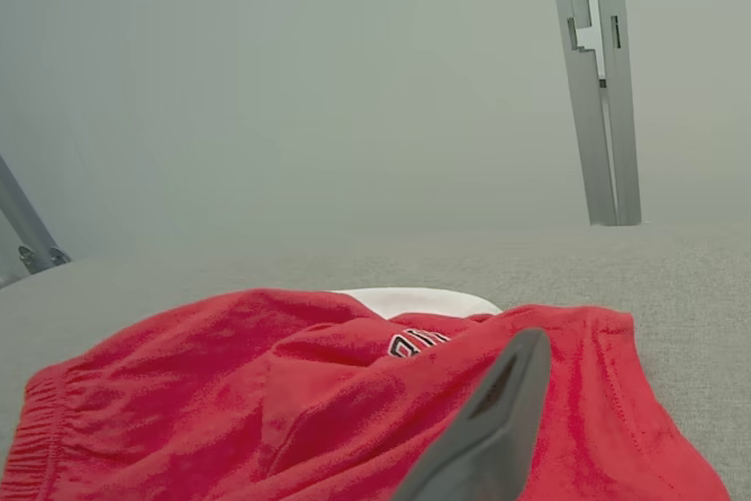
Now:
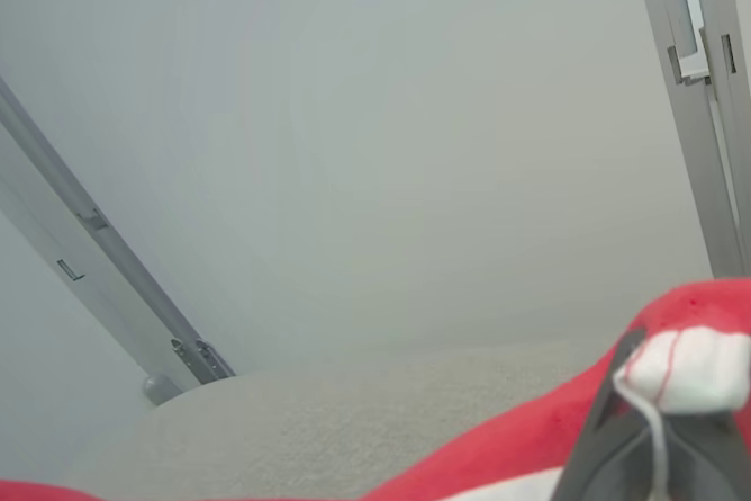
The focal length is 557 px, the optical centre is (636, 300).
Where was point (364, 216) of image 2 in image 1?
[265, 131]
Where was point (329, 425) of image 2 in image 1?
[250, 266]
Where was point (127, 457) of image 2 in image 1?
[26, 296]
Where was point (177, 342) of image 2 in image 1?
[27, 246]
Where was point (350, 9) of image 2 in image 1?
out of view
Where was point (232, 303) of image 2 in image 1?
[99, 209]
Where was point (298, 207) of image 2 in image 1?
[195, 115]
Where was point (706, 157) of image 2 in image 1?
[590, 115]
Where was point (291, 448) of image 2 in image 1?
[214, 279]
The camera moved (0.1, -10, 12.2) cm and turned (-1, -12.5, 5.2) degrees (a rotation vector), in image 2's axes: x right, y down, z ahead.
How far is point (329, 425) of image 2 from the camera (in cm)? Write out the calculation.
Same point in image 1: (250, 266)
Lens distortion: small
Without the rotation = (250, 266) rotated by (1, 12.5, -5.2) degrees = (406, 287)
Shift in y = 287 - 425 = -138 px
Pixels from centre = 287 - 300 = -13 px
Depth = (focal length × move down - pixels from centre × move ahead) / shift = (557 × (-10) - (-13) × 12.2) / (-138) = (-5570 - (-158.6)) / (-138) = -5411.4 / (-138) = 39.2 cm
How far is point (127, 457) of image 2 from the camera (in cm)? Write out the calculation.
Same point in image 1: (26, 296)
Lens distortion: too large to triangulate
Estimated depth ≈ 44.5 cm
